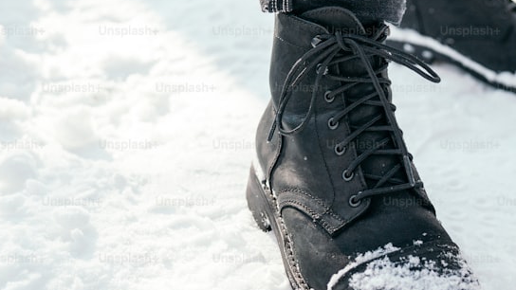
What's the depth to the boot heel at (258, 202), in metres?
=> Roughly 1.152 metres from the viewpoint.
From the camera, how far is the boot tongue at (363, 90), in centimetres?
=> Approximately 109.0 centimetres.
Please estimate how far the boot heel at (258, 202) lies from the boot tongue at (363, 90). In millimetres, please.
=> Around 161 millimetres, point to point.
